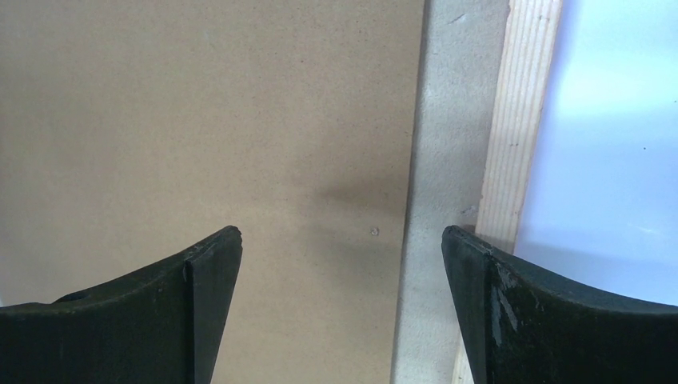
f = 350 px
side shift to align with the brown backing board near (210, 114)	Left 7.0 centimeters.
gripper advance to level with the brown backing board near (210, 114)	6.7 centimeters.
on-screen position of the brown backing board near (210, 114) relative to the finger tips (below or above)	Above.
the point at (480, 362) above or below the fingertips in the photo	Below.
